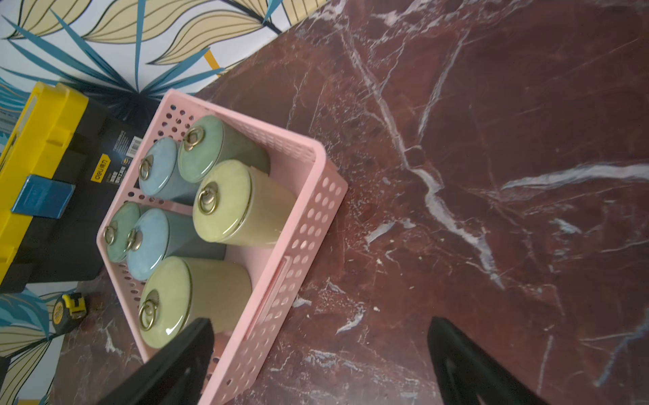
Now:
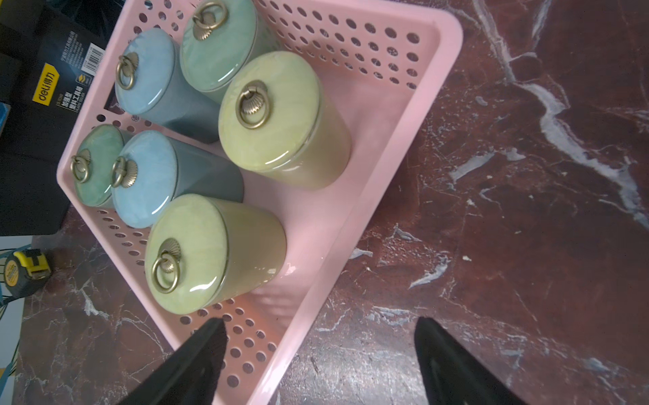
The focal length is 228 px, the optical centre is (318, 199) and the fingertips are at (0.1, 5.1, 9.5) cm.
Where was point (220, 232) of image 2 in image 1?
[186, 286]
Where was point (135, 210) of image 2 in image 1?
[139, 266]
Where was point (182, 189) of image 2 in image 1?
[171, 251]
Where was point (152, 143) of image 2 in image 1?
[155, 218]
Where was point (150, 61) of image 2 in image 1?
[160, 161]
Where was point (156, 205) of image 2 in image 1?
[153, 263]
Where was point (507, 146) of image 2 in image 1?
[403, 217]
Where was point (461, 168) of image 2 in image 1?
[373, 233]
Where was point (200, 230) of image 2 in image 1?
[173, 284]
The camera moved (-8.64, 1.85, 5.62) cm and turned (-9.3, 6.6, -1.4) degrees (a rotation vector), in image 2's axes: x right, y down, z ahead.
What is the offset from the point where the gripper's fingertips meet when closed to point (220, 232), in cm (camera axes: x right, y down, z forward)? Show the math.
In image 1: (186, 286)
Lens distortion: small
Corrected for the turn = (186, 286) rotated by (9.3, -6.6, 1.4) degrees = (154, 247)
Disparity in x = 154 - 220 = -66 px
Pixels from centre = 154 - 318 = -164 px
Depth = (focal length * move right - pixels from centre * move ahead) / disparity = (228 * (-8.64) - (-164) * 5.62) / (-66) = (-1969.92 - (-921.68)) / (-66) = -1048.24 / (-66) = 15.9 cm
Right of the camera = (x - centre x) * depth / focal length = (220 - 318) * 15.9 / 228 = -6.8 cm
Down from the camera = (y - centre y) * depth / focal length = (232 - 199) * 15.9 / 228 = 2.3 cm
From the fingertips = (right, down, depth) - fingertips = (-6.8, 2.3, 15.9) - (0.1, 5.1, 9.5) = (-6.9, -2.8, 6.4) cm
Between the fingers? no
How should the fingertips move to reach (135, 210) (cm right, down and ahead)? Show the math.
In image 1: (139, 266)
Lens distortion: small
Corrected for the turn = (139, 266) rotated by (9.3, -6.6, 1.4) degrees = (98, 227)
Disparity in x = 98 - 135 = -37 px
Pixels from centre = 98 - 318 = -220 px
Depth = (focal length * move right - pixels from centre * move ahead) / disparity = (228 * (-8.64) - (-220) * 5.62) / (-37) = (-1969.92 - (-1236.4)) / (-37) = -733.52 / (-37) = 19.8 cm
Right of the camera = (x - centre x) * depth / focal length = (135 - 318) * 19.8 / 228 = -15.9 cm
Down from the camera = (y - centre y) * depth / focal length = (210 - 199) * 19.8 / 228 = 1.0 cm
From the fingertips = (right, down, depth) - fingertips = (-15.9, 1.0, 19.8) - (0.1, 5.1, 9.5) = (-16.0, -4.1, 10.3) cm
Between the fingers? no
